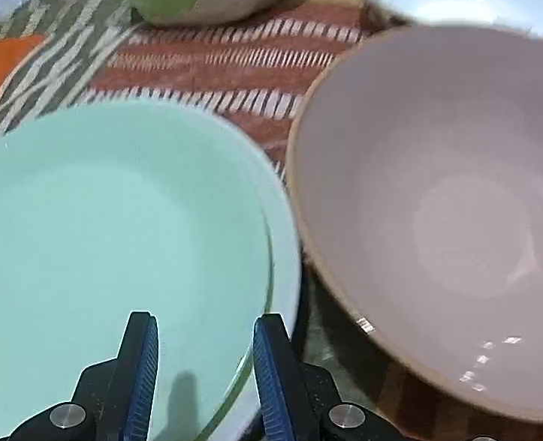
<question>Which is nearer to us in this shot, the spot at pixel (75, 61) or the spot at pixel (294, 150)? Use a full sentence.</question>
<answer>Comparing the spot at pixel (75, 61) and the spot at pixel (294, 150), the smaller distance from the camera belongs to the spot at pixel (294, 150).</answer>
<question>Which is nearer to us in this shot, the spot at pixel (478, 34) or the spot at pixel (399, 19)? Use a full sentence.</question>
<answer>Comparing the spot at pixel (478, 34) and the spot at pixel (399, 19), the smaller distance from the camera belongs to the spot at pixel (478, 34).</answer>
<question>Which is nearer to us in this shot, the spot at pixel (438, 207) or the spot at pixel (288, 358)? Use a full sentence.</question>
<answer>Comparing the spot at pixel (438, 207) and the spot at pixel (288, 358), the smaller distance from the camera belongs to the spot at pixel (288, 358).</answer>
<question>How much distance lies between the spot at pixel (399, 19) and the spot at pixel (478, 34), point to point? Use a full sentence.</question>
<answer>In the real scene, the spot at pixel (399, 19) and the spot at pixel (478, 34) are separated by 4.8 cm, point to point.</answer>
<question>For the log: distance between the spot at pixel (466, 421) and the spot at pixel (438, 207)? Use a full sentence.</question>
<answer>From the spot at pixel (466, 421) to the spot at pixel (438, 207) it is 8.7 cm.</answer>
<question>Find the distance between the spot at pixel (466, 421) and the camera. Use a full sentence.</question>
<answer>The spot at pixel (466, 421) has a depth from the camera of 12.4 cm.</answer>
